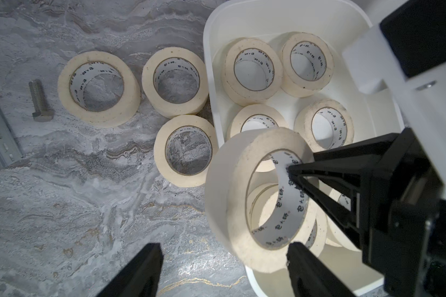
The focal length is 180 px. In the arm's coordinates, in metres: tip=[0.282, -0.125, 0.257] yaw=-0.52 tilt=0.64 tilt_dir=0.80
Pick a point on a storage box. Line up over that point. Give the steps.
Storage box: pixel (278, 16)
Spot straight below the gripper: (201, 201)
Error right in the image ≈ 0.137 m
Error up in the image ≈ 0.322 m
Image right, in the arm's axes = (cos(yaw), sin(yaw)) = (cos(-0.52), sin(-0.52)) = (0.868, -0.497)
Image up, in the arm's axes = (-sin(yaw), cos(yaw)) = (0.497, 0.868)
Move = error right × image right + error up × image up = 0.137 × (0.868, -0.497) + 0.322 × (0.497, 0.868) = (0.279, 0.211) m
New position = tip + move = (0.282, -0.125) + (0.279, 0.211) = (0.561, 0.086) m
Distance to move = √(0.279² + 0.211²) = 0.350 m
Lined up already (within 0.02 m)? 0.350 ≥ 0.02, so no
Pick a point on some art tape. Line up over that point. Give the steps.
Art tape: pixel (229, 76)
Spot straight below the gripper: (201, 201)
Error right in the image ≈ 0.045 m
Error up in the image ≈ 0.213 m
Image right, in the arm's axes = (cos(yaw), sin(yaw)) = (cos(-0.52), sin(-0.52)) = (0.868, -0.497)
Image up, in the arm's axes = (-sin(yaw), cos(yaw)) = (0.497, 0.868)
Move = error right × image right + error up × image up = 0.045 × (0.868, -0.497) + 0.213 × (0.497, 0.868) = (0.145, 0.163) m
New position = tip + move = (0.282, -0.125) + (0.145, 0.163) = (0.427, 0.038) m
Distance to move = √(0.145² + 0.163²) = 0.218 m
Lined up already (within 0.02 m)? 0.218 ≥ 0.02, so no
